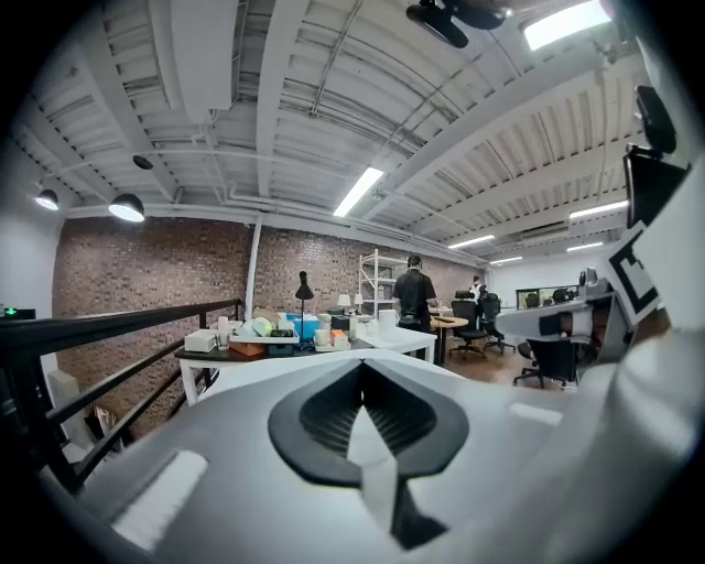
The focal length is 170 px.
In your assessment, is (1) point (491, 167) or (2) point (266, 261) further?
(2) point (266, 261)

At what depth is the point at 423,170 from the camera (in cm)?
177.5

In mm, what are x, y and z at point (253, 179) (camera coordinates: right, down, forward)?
(-1718, -1660, 2290)

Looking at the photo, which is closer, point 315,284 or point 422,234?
point 315,284

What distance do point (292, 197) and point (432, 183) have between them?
2.587 metres

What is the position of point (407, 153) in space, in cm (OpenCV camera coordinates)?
(68.5, -169.9, 191.4)

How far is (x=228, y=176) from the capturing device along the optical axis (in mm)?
2112

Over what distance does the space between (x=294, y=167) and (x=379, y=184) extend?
1.380 metres

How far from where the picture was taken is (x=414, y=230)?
4.064 metres

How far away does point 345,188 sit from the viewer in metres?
2.754

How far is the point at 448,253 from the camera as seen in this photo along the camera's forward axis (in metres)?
5.027

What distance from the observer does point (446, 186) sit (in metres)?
2.518

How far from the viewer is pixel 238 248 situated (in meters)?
2.616

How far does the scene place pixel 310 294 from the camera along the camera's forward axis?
114.3 centimetres

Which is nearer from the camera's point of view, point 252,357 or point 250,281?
point 252,357

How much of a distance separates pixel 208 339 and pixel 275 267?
91.97 inches

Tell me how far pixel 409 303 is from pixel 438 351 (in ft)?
3.314

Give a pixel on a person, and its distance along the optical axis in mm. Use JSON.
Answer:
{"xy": [415, 299], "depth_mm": 1769}
